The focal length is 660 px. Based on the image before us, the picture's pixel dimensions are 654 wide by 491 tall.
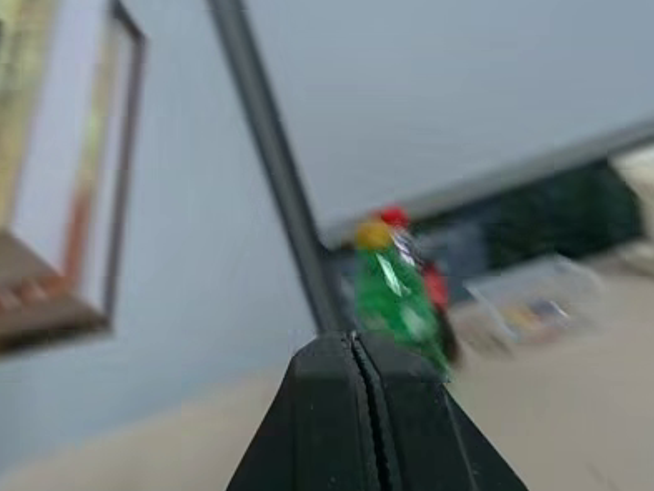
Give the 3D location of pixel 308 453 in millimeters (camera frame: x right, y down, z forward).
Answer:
(-2, 21, 65)

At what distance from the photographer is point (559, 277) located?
643 millimetres

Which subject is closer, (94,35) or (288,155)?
(94,35)

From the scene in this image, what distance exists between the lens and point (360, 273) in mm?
523

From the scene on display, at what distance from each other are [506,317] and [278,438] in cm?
57.0

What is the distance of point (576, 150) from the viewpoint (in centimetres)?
89.8

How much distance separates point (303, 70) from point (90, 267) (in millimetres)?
724

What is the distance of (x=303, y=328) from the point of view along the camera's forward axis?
0.925 meters

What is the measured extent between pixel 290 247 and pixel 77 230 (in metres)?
0.713

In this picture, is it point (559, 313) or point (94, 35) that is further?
point (559, 313)

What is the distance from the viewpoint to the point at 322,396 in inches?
2.84

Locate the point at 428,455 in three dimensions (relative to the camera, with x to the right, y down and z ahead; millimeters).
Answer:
(10, 21, 66)

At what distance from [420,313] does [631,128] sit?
0.547 meters

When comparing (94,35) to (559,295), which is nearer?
(94,35)

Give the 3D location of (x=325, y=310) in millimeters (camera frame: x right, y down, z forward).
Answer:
(-2, 92, 920)

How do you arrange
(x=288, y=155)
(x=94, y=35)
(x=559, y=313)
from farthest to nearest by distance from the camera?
(x=288, y=155), (x=559, y=313), (x=94, y=35)

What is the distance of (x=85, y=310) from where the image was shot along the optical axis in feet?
0.684

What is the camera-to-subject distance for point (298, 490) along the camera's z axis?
0.200 feet

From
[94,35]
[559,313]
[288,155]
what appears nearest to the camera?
[94,35]

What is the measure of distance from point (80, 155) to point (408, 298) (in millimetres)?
331

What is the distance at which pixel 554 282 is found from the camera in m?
0.645

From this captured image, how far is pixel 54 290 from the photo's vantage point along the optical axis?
19.6 cm

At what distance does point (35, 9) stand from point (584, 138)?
805 millimetres
